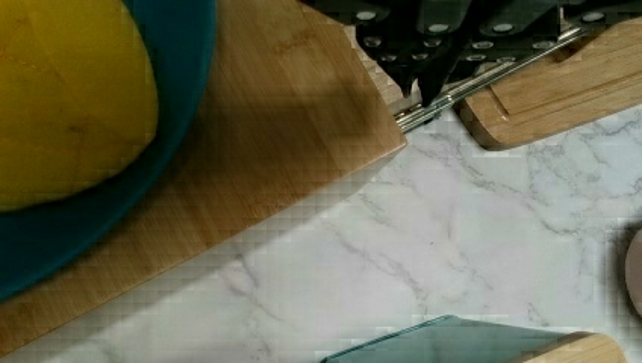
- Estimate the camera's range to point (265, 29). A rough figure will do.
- Around 22 cm.
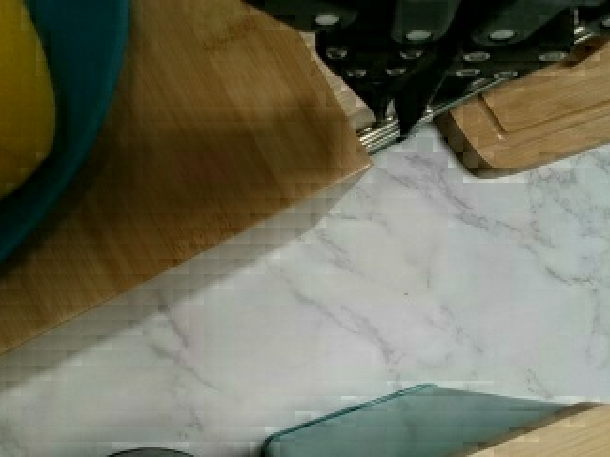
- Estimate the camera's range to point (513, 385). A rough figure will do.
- Around 35 cm.
